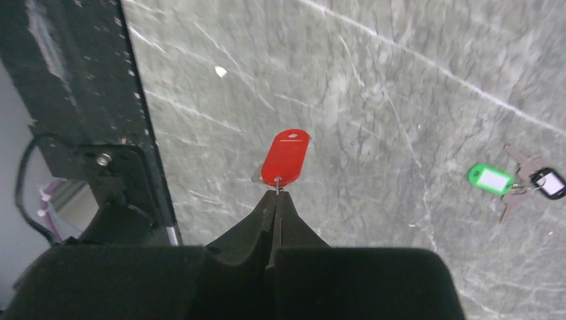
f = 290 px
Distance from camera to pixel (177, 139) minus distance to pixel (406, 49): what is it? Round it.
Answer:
0.06 m
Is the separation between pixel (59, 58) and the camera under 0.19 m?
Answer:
no
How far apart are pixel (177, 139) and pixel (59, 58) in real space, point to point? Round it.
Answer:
0.12 m
